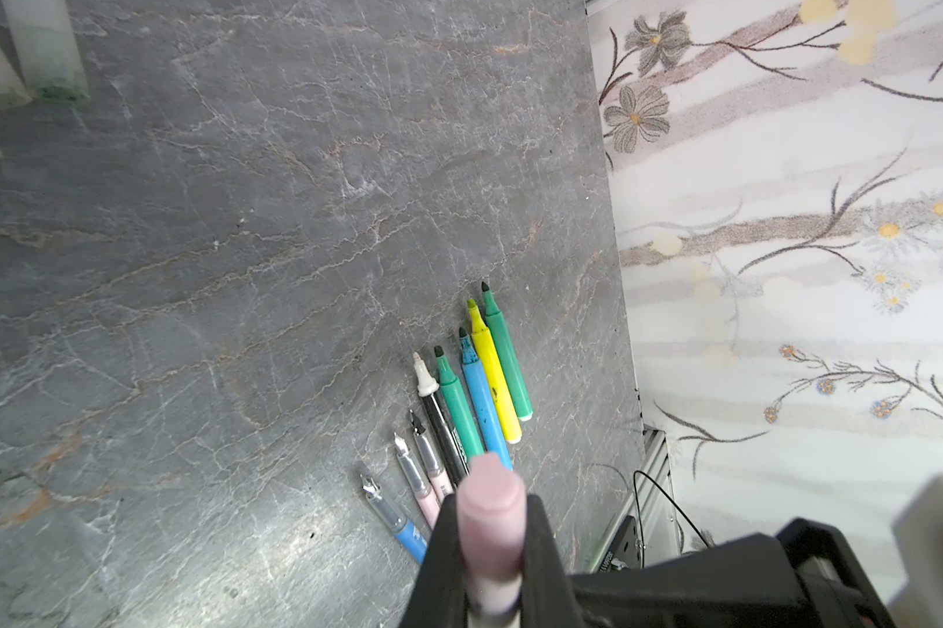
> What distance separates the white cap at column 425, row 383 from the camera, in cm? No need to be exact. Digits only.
26
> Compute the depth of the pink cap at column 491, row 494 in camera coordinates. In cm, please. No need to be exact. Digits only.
7
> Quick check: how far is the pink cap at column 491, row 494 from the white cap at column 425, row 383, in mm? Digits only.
195
